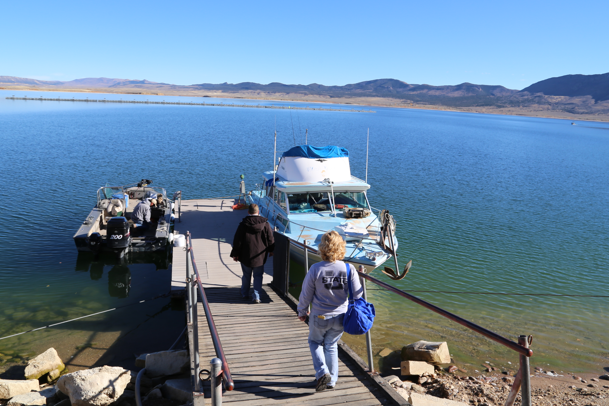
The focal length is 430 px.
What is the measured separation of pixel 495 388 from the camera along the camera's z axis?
818cm

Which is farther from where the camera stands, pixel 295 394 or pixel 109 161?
pixel 109 161

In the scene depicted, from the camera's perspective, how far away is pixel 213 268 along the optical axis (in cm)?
1189

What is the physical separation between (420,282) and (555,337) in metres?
4.06

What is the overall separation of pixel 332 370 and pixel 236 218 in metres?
13.2

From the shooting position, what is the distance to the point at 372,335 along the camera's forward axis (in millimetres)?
10690

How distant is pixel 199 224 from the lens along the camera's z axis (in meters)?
16.9

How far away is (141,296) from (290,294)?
631 cm

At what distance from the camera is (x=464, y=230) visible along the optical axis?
19156 mm

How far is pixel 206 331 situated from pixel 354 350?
167 inches

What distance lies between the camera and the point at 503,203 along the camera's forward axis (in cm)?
2491

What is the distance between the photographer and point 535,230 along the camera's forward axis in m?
20.0

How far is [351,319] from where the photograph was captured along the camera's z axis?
15.4 feet

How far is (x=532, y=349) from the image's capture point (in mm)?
10398

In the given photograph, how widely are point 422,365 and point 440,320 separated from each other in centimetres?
329

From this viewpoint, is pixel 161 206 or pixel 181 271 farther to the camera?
pixel 161 206

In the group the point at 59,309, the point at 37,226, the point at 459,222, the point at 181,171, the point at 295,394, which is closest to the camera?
the point at 295,394

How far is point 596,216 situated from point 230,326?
76.0 ft

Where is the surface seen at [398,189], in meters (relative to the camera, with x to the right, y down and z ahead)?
(5.82, -0.84, 26.60)

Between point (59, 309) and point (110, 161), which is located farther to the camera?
point (110, 161)

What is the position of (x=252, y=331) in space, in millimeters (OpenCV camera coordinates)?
(-822, 2032, 6816)

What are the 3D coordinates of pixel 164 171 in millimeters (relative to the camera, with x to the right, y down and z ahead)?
(-10074, -2288, 30373)

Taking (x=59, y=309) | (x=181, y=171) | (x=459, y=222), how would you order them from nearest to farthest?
(x=59, y=309)
(x=459, y=222)
(x=181, y=171)
